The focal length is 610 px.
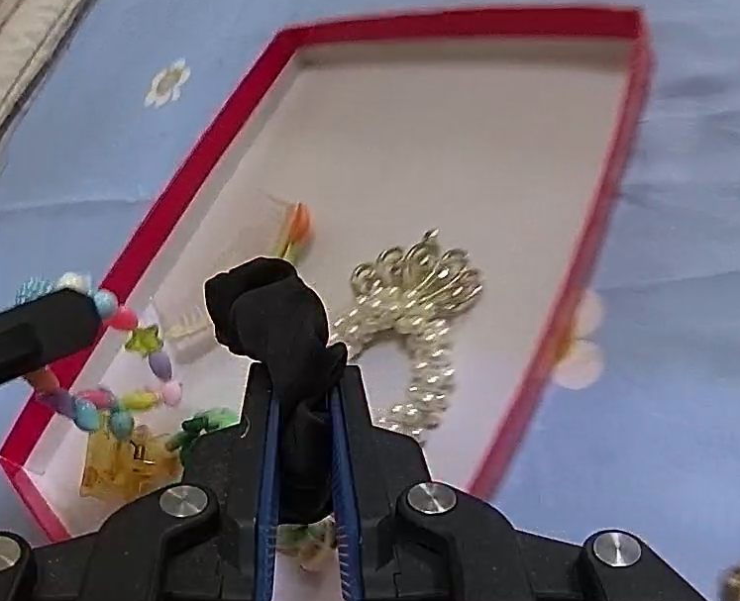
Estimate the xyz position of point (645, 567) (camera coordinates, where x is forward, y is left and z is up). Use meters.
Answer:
(0.070, -0.037, -0.036)

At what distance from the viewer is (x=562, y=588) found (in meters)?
0.073

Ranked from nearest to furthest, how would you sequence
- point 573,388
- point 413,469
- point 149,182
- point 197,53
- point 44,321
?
1. point 413,469
2. point 44,321
3. point 573,388
4. point 149,182
5. point 197,53

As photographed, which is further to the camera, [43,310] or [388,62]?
[388,62]

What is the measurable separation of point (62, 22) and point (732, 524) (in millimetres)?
751

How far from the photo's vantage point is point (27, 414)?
10.39 inches

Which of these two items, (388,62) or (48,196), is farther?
(48,196)

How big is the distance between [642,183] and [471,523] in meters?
0.162

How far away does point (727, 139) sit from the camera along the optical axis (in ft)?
0.620

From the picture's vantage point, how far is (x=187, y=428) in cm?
23.1

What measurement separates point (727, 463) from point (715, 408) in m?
0.017

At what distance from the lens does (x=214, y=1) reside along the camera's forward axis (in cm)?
43.8

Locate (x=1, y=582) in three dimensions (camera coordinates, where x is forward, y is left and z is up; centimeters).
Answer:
(6.0, 4.4, -3.7)

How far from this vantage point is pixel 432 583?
75 mm

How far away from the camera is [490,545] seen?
7.7 cm

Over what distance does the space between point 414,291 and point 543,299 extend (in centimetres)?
4.7

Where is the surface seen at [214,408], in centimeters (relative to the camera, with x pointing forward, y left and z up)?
(24.7, 6.4, -4.6)

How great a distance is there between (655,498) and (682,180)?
108mm

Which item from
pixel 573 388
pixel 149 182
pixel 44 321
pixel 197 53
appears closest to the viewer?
pixel 44 321

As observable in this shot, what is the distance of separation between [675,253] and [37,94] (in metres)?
0.625

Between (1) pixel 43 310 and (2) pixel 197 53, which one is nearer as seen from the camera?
(1) pixel 43 310

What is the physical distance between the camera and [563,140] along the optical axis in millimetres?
225

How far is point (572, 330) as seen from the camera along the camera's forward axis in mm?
191
